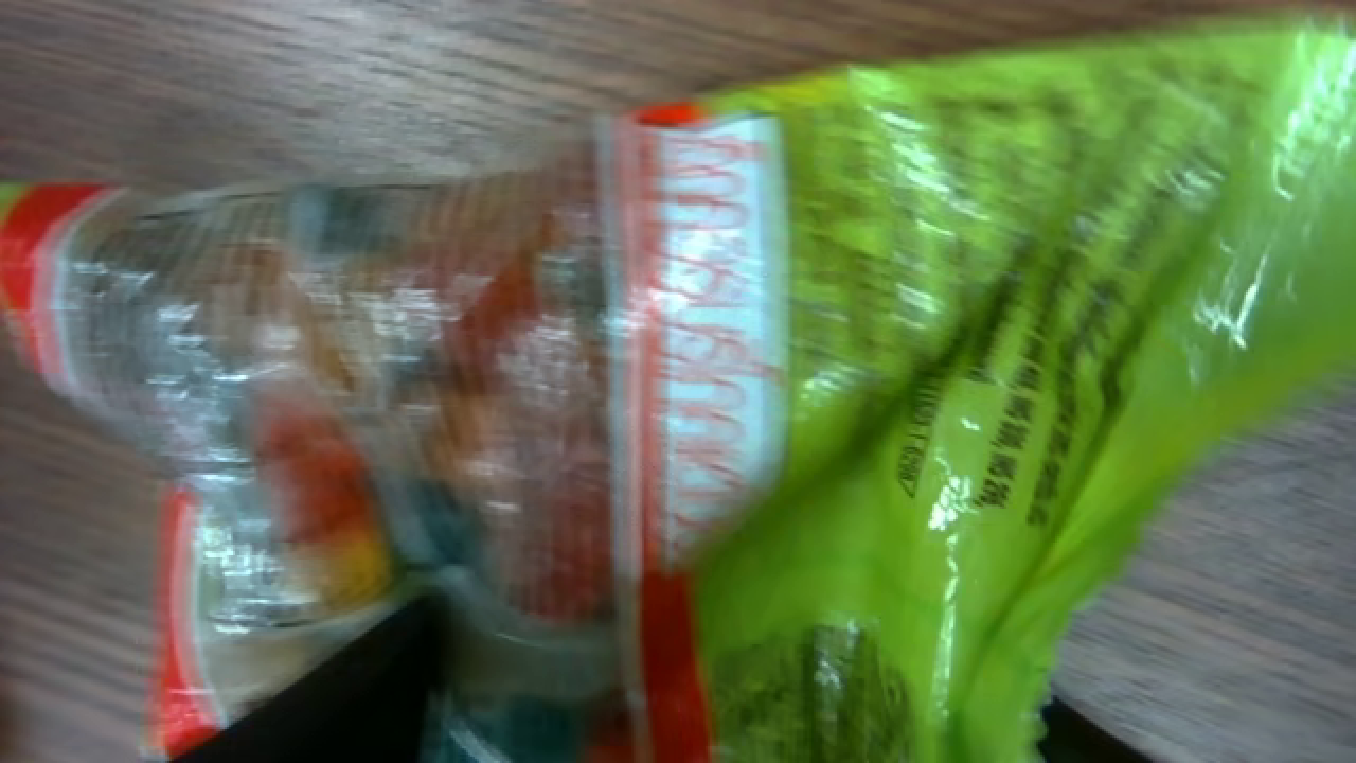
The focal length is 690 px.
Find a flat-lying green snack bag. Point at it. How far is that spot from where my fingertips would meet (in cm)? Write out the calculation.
Where the fingertips would meet: pixel (669, 632), depth ≈ 9.5 cm
Flat-lying green snack bag: pixel (1056, 274), depth ≈ 7.8 cm
Ahead = object depth − fingertip depth = 7.8 − 9.5 = -1.7 cm
Right of the fingertips ≈ 4.4 cm
Down from the fingertips ≈ -4.7 cm
Total distance = √(ahead² + right² + down²) = √((-1.7)² + 4.4² + (-4.7)²) = 6.7 cm
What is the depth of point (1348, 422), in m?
0.08
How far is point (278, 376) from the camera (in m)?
0.09
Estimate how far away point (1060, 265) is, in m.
0.08
